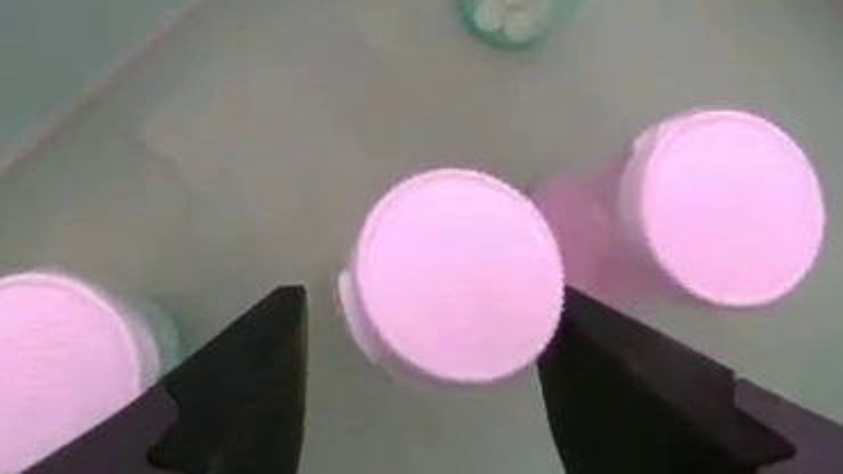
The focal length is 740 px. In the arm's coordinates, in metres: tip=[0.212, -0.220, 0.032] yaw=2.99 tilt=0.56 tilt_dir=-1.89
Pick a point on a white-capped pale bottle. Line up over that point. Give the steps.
White-capped pale bottle: at (449, 272)
Going straight down, the gripper lands at: (435, 325)
Error right in the image: about -0.004 m
Error up in the image: about 0.005 m
Image right, in the arm's axes = (cos(yaw), sin(yaw)) = (cos(2.99), sin(2.99)) = (-0.989, 0.151)
Image up, in the arm's axes = (-sin(yaw), cos(yaw)) = (-0.151, -0.989)
Move = error right * image right + error up * image up = -0.004 * (-0.989, 0.151) + 0.005 * (-0.151, -0.989) = (0.003, -0.006) m
Target = tip + move = (0.212, -0.220) + (0.003, -0.006) = (0.215, -0.226) m
Distance to move = sqrt(0.003^2 + (-0.006)^2) = 0.007 m
Already lined up (within 0.02 m)? 0.007 < 0.02, so yes
